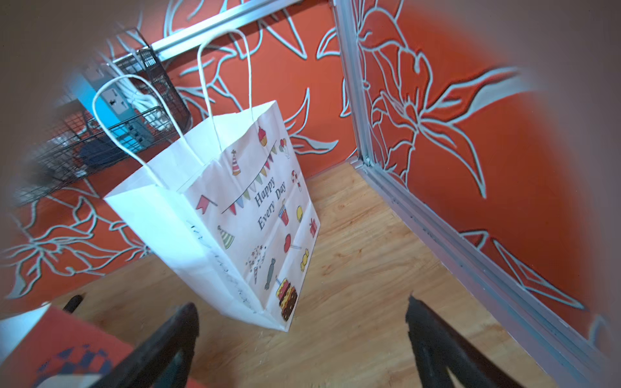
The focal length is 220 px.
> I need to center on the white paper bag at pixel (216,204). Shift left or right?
left
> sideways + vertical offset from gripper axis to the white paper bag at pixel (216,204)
left by 9.4 centimeters, down by 2.8 centimeters
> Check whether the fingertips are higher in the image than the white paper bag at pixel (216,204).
no
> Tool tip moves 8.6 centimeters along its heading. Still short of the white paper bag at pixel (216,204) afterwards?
yes
